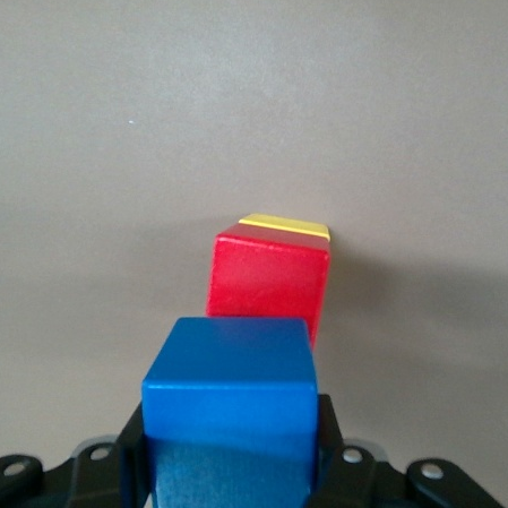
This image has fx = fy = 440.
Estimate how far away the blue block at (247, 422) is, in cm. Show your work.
Actual span ≈ 4.8 cm
Edge pixels: (145, 422), (316, 422)
Apparent span = 316 − 145 = 171 px
Depth = focal length × actual span ÷ apparent span = 440 × 4.8 ÷ 171 = 12.4 cm
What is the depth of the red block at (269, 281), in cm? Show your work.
Actual span ≈ 4.7 cm
Edge pixels: (211, 271), (323, 292)
Apparent span = √((323 − 211)² + (292 − 271)²) = 114 px
Depth = focal length × actual span ÷ apparent span = 440 × 4.7 ÷ 114 = 18.1 cm
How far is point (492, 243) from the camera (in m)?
0.267
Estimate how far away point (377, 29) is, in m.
0.251
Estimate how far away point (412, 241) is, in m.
0.271
